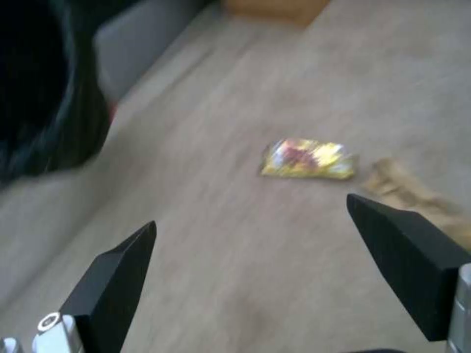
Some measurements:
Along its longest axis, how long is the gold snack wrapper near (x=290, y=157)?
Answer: 0.197 m
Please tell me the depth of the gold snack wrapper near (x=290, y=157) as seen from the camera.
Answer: 0.533 m
